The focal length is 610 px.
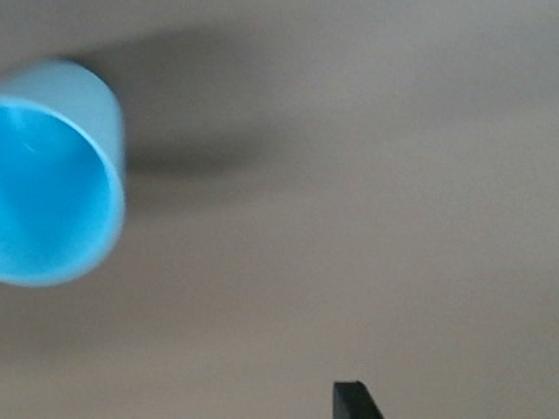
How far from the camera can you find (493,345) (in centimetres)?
37.8

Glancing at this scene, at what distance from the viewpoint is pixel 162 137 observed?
29.4cm

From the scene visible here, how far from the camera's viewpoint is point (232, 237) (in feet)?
1.065

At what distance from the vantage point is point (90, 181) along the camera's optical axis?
27.6 centimetres

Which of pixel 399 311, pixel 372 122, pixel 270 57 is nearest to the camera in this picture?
pixel 270 57

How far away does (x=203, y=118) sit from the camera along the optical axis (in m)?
0.291

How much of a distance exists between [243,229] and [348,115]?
8.0 centimetres

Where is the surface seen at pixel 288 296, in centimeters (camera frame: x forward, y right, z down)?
(34.8, 0.4, 4.8)

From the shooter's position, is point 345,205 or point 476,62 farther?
point 345,205

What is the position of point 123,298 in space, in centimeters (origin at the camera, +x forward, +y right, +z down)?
(33.8, -8.8, 5.0)

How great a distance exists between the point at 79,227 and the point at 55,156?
5.6 centimetres

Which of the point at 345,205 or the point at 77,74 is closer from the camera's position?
the point at 77,74

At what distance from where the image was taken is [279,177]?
31.0 cm

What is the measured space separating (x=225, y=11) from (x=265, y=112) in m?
0.052

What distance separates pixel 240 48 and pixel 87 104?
79 mm

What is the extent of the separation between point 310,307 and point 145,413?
128 mm

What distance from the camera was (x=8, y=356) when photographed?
13.81 inches

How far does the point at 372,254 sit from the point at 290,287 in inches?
1.88

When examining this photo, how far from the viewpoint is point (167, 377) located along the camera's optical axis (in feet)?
1.211

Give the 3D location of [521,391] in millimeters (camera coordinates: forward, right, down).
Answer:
(399, 145, 109)

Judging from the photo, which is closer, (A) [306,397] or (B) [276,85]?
(B) [276,85]

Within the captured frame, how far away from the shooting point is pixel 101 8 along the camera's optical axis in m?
0.260

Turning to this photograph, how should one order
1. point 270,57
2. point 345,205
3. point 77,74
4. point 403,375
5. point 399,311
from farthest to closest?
point 403,375
point 399,311
point 345,205
point 270,57
point 77,74
